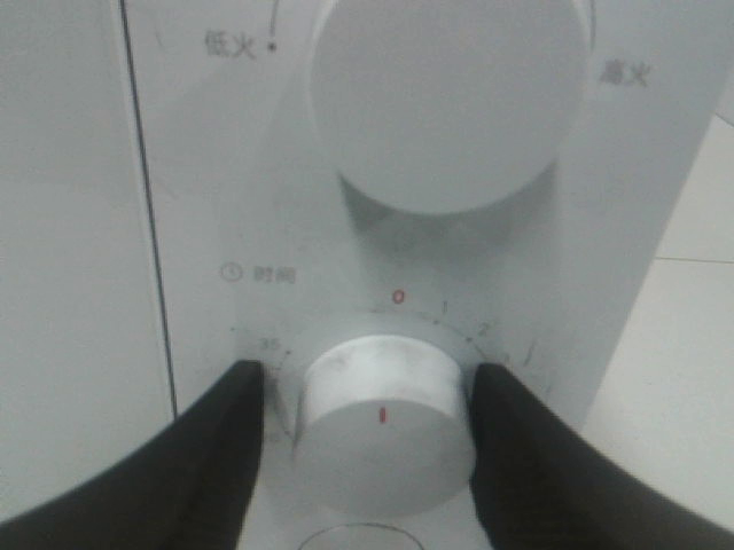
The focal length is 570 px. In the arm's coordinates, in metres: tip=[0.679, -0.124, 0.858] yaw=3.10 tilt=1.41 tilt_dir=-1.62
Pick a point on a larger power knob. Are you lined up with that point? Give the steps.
Larger power knob: at (447, 93)
Spot straight below the gripper: (368, 402)
Error right in the picture ≈ 0.004 m
Error up in the picture ≈ -0.013 m (as if seen from straight overhead; perspective puts the point's pixel above the landing spot)
Picture right, in the arm's axes = (cos(yaw), sin(yaw)) = (cos(3.10), sin(3.10)) = (-0.999, 0.042)
Picture up, in the arm's axes = (-sin(yaw), cos(yaw)) = (-0.042, -0.999)
Move = error right × picture right + error up × picture up = 0.004 × (-0.999, 0.042) + (-0.013) × (-0.042, -0.999) = (-0.003, 0.013) m
Target = tip + move = (0.679, -0.124) + (-0.003, 0.013) = (0.676, -0.111) m
Distance to move = √((-0.003)² + 0.013²) = 0.013 m
Lined up (within 0.02 m)? 0.013 < 0.02, so yes
